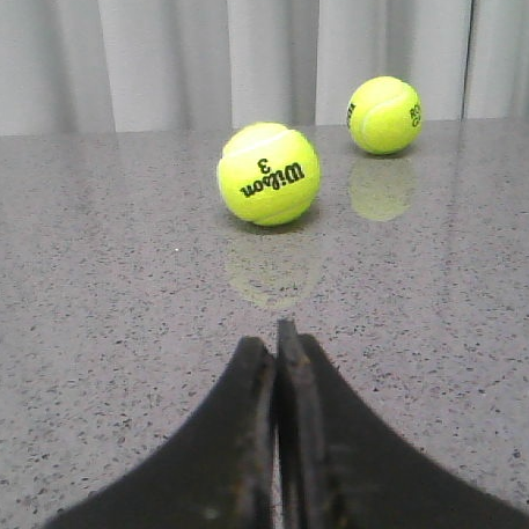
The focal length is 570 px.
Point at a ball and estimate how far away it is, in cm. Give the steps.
Pixel: (269, 164)
Edge pixels: (217, 174), (320, 174)
Apparent size = 320 - 217 = 103 px
Physical size ≈ 6.9 cm
Depth = focal length * physical size / apparent size = 570 * 6.9 / 103 = 38.2 cm
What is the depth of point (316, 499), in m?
0.074
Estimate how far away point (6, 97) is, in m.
0.663
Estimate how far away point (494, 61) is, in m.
0.619
